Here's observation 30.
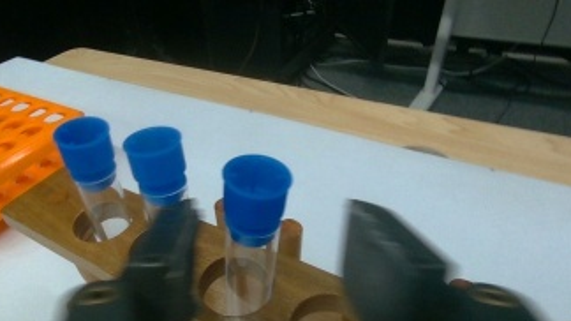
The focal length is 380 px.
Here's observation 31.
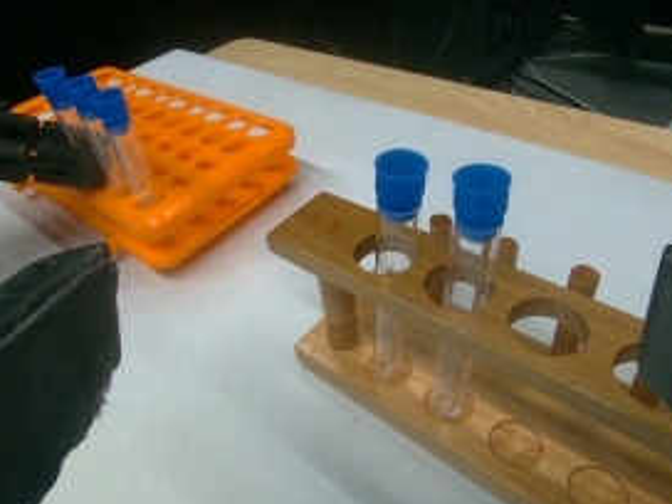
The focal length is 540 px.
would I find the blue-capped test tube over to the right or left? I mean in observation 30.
left

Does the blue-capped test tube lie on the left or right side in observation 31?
right

